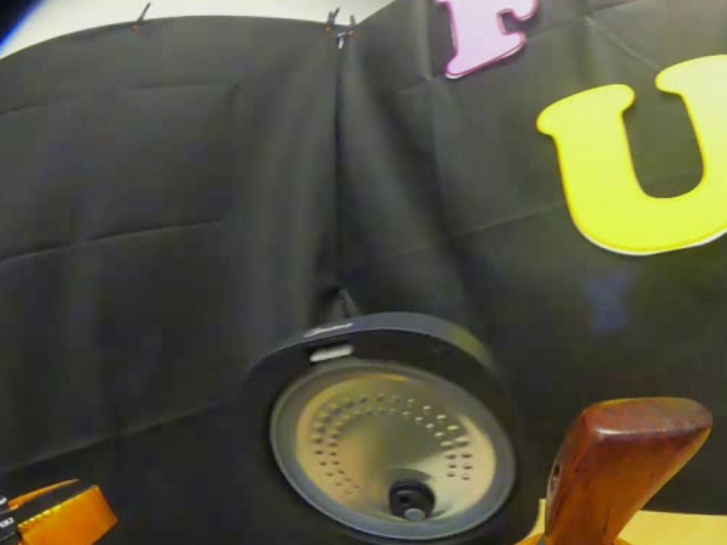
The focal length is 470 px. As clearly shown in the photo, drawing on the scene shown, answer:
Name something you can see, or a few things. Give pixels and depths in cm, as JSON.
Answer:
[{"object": "wooden spoon", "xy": [615, 472], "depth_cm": 7.4}]

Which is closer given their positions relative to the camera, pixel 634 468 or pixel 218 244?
pixel 634 468

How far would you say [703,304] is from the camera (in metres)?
0.480

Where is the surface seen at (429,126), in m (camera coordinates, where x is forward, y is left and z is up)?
(0.916, -0.109, 0.341)

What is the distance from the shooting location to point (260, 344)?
3.256ft

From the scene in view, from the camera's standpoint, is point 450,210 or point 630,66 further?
point 450,210

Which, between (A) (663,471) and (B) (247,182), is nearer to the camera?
(A) (663,471)

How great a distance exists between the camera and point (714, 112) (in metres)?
0.467

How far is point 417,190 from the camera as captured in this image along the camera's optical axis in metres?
0.927

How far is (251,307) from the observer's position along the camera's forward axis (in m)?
1.017

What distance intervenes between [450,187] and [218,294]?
554 millimetres

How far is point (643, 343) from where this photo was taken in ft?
1.795

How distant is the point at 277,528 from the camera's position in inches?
32.41

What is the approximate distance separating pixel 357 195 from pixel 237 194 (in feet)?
1.015

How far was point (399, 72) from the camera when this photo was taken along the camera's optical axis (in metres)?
1.022

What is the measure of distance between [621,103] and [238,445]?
98.0cm

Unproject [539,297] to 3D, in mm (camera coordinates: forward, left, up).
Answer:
(688, -279, -44)

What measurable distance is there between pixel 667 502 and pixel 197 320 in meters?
0.974
